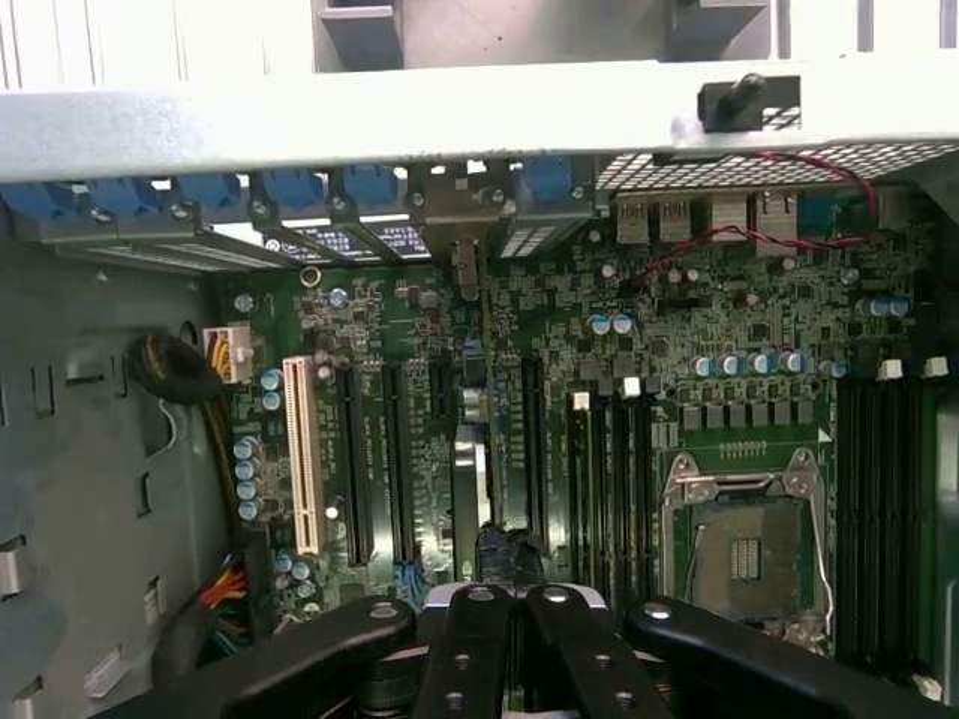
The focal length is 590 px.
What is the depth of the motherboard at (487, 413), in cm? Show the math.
Physical size ≈ 27.8 cm
Opposite edges: (230, 397), (841, 435)
Size in the image = sqrt((841 - 230)^2 + (435 - 397)^2) = 612 px
Distance from the camera = focal length * physical size / size in the image = 590 * 27.8 / 612 = 26.8 cm
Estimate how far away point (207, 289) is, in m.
0.258
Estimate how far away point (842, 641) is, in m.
0.274
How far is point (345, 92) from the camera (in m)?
0.109
